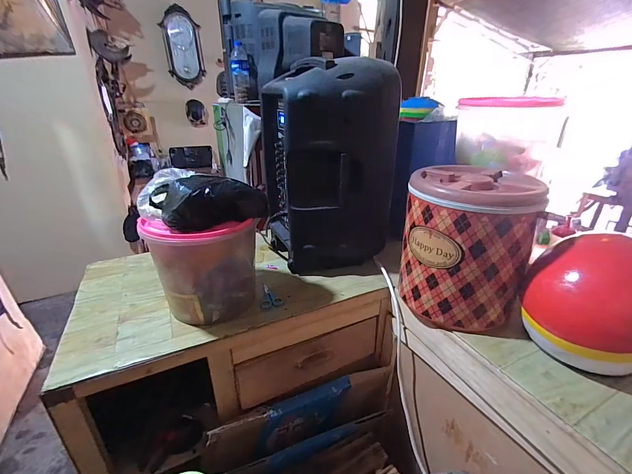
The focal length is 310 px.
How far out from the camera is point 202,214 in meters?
0.636

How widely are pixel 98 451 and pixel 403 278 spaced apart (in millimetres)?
797

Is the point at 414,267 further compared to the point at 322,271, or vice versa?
the point at 322,271

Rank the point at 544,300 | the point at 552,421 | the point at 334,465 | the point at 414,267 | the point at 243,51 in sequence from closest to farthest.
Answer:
the point at 552,421, the point at 544,300, the point at 414,267, the point at 334,465, the point at 243,51

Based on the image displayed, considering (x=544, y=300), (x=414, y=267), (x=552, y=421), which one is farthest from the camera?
(x=414, y=267)

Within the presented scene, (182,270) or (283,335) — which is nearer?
(182,270)

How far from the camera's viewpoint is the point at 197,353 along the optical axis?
677mm

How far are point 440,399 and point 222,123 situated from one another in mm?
1394

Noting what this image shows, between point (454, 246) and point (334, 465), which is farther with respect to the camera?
point (334, 465)

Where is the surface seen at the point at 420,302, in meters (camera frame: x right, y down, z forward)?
(0.244, 0.153, 0.726)

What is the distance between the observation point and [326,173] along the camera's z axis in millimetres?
786

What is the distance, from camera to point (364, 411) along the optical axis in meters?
0.953

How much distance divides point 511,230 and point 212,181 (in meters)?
0.612

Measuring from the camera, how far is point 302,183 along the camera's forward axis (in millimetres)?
786

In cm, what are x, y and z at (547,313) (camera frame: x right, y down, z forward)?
(44.3, 14.7, 59.5)

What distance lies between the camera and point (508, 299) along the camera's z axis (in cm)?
66.4

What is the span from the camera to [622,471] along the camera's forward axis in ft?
1.465

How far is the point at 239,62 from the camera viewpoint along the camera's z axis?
128.7 cm

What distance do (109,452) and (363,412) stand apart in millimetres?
667

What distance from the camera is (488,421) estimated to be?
67.1 centimetres

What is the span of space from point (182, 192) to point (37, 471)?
1752mm

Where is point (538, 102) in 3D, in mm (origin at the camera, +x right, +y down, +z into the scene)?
(589, -356, 824)

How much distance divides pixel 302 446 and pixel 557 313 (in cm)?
72.7
